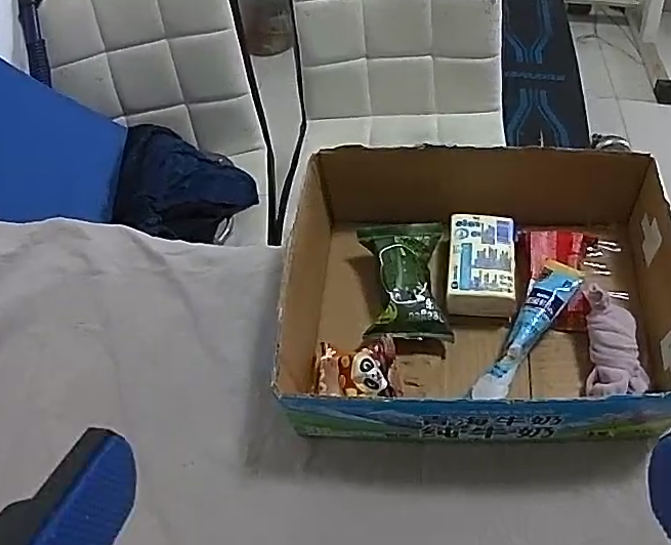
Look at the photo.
**Question:** What distance is pixel (572, 379) from the camera at (centimetres)?
**Answer:** 52.5 centimeters

**Question:** Depth of pixel (430, 133) from the viewer (centimetres)?
**Answer:** 118.7 centimeters

**Question:** Say the depth of pixel (155, 454). Use centimetres.
**Answer:** 53.9 centimeters

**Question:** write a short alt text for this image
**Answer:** Open cardboard box of small packaged items on a cloth-covered table.

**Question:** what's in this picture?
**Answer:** An open cardboard box holding snack packs, a tissue-like pack, a blue tube and a rolled pinkish cloth sits on a table with a light cloth, with blue gripper tips at the edges of the view.

**Question:** Quick one: the box at (487, 421) or pixel (434, 13), which is farther out from the camera?
**Answer:** pixel (434, 13)

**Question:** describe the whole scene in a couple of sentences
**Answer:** A shallow open cardboard box with packaged items and a rolled cloth inside sits on a table covered in a light grayish cloth. Behind it are white quilted seats, a dark bundle of fabric next to a blue panel, and a black strip with blue markings on a tiled floor. Blue and black gripper tips poke in at the lower left and right.

